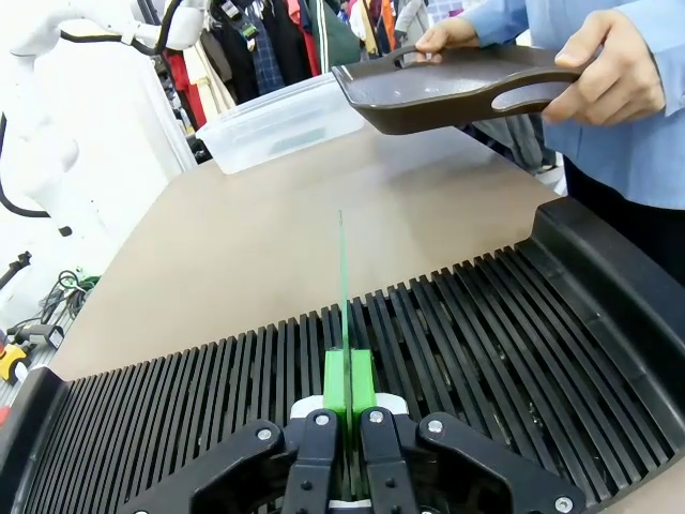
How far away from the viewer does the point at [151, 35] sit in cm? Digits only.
67.8

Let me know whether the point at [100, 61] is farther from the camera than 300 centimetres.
No

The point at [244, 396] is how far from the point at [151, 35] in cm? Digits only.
83.3

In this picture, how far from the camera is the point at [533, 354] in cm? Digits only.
18.8

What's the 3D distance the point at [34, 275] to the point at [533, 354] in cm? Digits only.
143.9

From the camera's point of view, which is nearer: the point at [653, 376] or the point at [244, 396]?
point at [653, 376]

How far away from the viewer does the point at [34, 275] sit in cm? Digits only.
103.2

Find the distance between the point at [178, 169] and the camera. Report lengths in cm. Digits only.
190.9

